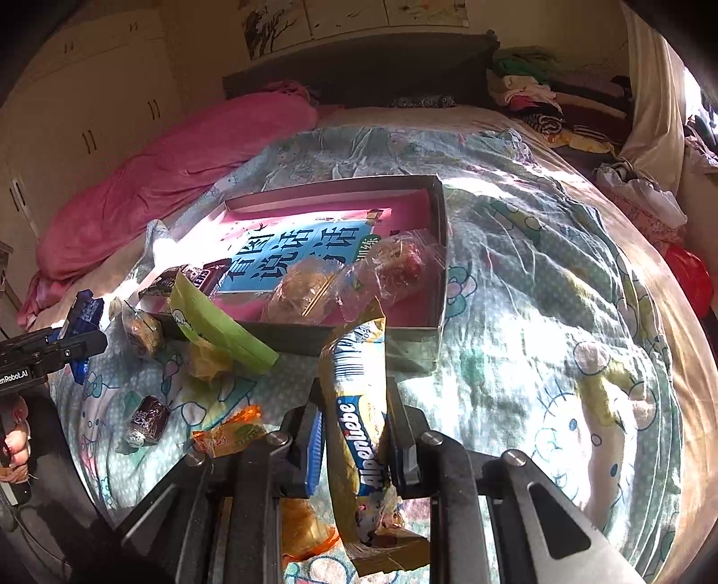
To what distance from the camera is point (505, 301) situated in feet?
0.590

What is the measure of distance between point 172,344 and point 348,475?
20.1 centimetres

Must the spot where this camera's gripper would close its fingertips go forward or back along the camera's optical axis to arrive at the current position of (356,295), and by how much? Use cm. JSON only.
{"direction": "forward", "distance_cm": 3.8}

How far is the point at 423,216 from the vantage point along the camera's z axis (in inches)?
9.97

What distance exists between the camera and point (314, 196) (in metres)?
0.324

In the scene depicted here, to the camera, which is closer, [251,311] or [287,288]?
[287,288]

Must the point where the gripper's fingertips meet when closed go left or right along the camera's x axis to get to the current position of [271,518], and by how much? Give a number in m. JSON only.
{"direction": "left", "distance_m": 0.021}

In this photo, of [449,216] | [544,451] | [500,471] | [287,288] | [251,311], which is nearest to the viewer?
[500,471]

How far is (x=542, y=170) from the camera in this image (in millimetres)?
360

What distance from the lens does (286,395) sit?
6.34 inches

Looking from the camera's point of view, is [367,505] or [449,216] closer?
[367,505]

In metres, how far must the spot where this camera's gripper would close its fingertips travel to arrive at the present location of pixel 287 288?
0.075

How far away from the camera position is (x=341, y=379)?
0.097 meters

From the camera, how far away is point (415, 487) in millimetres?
64

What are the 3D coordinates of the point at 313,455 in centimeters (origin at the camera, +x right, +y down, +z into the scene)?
(-1.3, 4.3, 7.6)

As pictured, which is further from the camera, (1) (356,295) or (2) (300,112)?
(2) (300,112)

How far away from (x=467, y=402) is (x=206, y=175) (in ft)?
2.577

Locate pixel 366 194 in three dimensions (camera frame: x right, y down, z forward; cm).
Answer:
(1.2, -14.1, 30.5)

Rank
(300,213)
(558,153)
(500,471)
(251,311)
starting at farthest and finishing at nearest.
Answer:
(558,153)
(300,213)
(251,311)
(500,471)

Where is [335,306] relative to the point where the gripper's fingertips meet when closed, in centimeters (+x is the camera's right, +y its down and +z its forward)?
(-1.3, -4.1, 3.5)

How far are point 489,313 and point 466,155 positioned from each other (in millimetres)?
436

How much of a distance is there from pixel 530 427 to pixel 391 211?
0.783ft

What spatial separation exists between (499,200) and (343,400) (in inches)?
10.47

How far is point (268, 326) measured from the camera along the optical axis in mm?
153

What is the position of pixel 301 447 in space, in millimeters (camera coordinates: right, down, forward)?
(-16, 39, 74)

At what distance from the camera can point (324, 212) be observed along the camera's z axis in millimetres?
306

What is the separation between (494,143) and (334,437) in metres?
0.622
